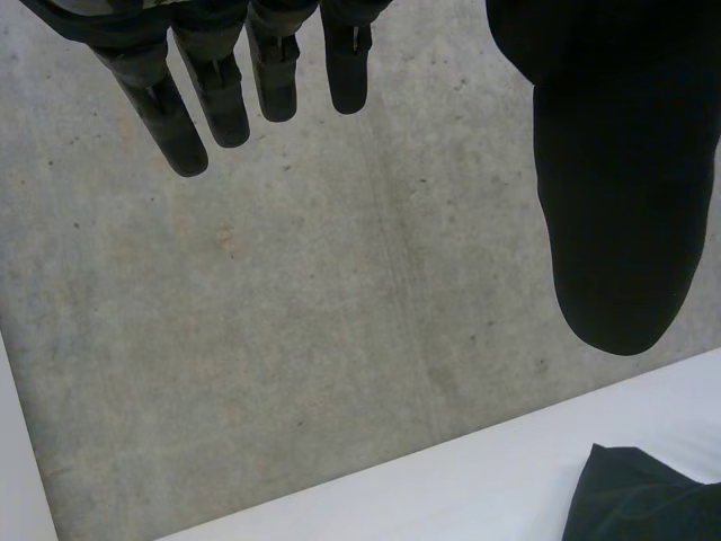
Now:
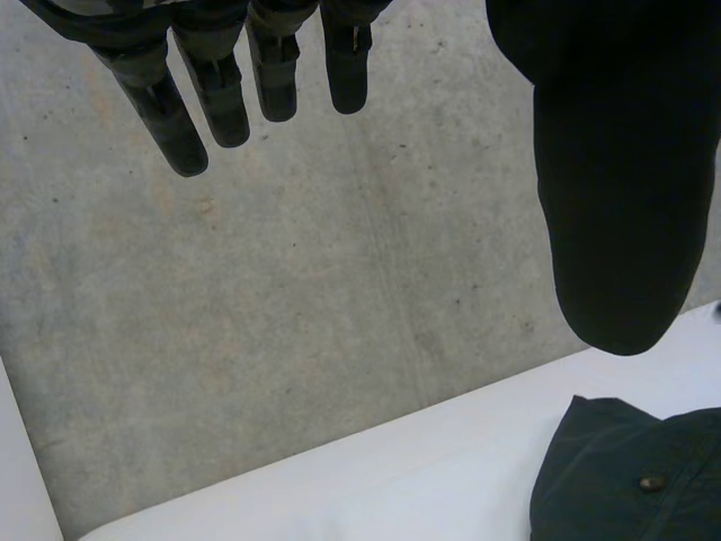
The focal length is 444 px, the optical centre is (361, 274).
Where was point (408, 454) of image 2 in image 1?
[422, 496]
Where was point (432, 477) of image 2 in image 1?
[447, 523]
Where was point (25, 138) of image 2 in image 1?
[50, 163]
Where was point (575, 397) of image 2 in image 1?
[594, 446]
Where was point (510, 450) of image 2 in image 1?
[528, 498]
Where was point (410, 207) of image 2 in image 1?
[428, 242]
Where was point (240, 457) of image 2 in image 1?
[249, 489]
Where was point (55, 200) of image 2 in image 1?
[76, 225]
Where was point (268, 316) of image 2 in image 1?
[283, 347]
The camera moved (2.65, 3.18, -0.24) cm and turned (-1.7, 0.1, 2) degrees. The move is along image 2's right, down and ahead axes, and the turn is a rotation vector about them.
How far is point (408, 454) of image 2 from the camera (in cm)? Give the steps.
Match in image 1: (422, 496)
Lens distortion: small
With the camera's turn undone = (422, 496) rotated by (1.7, -0.1, -2) degrees = (428, 478)
Disparity in y = 478 - 454 = 24 px
Pixels from centre = 478 - 274 = 204 px
Depth = (focal length * move down - pixels from centre * move ahead) / disparity = (444 * 3.18 - 204 * (-0.24)) / 24 = (1411.92 - (-48.96)) / 24 = 1460.88 / 24 = 60.9 cm
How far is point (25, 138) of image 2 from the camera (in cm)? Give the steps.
Match in image 1: (50, 163)
Lens distortion: small
With the camera's turn undone = (50, 163) rotated by (1.7, -0.1, -2) degrees = (43, 160)
Disparity in y = 160 - 138 = 22 px
Pixels from centre = 160 - 274 = -114 px
Depth = (focal length * move down - pixels from centre * move ahead) / disparity = (444 * 3.18 - (-114) * (-0.24)) / 22 = (1411.92 - 27.36) / 22 = 1384.56 / 22 = 62.9 cm
